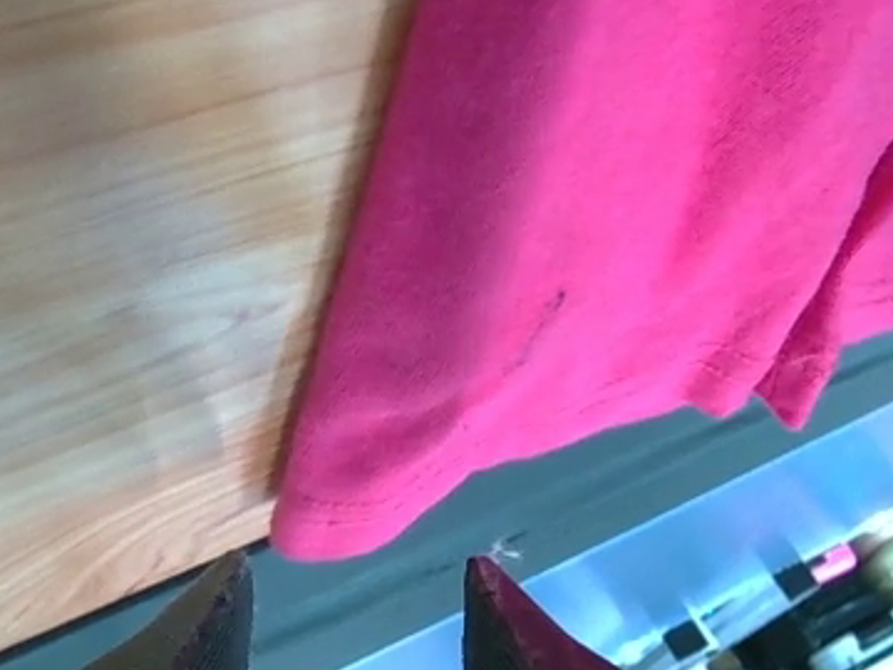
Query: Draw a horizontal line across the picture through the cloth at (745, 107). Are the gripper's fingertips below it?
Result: Yes.
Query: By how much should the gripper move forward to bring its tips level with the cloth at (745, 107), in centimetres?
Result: About 3.4 centimetres.
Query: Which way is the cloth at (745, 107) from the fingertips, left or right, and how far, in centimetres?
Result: About 5.1 centimetres to the right.
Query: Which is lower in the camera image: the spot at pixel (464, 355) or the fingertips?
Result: The fingertips are lower in the camera image.
